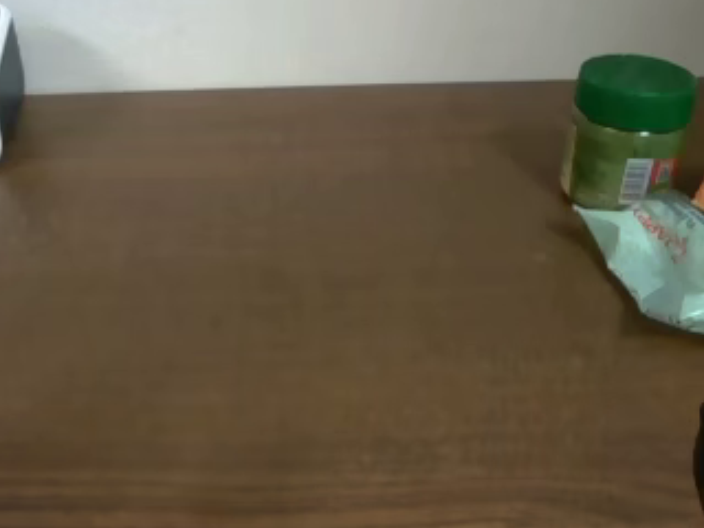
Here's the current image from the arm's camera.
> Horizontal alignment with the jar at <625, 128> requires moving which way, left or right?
right
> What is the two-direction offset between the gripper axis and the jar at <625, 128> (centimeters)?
16.8 to the right and 7.9 down
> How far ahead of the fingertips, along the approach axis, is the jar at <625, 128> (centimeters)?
30.9
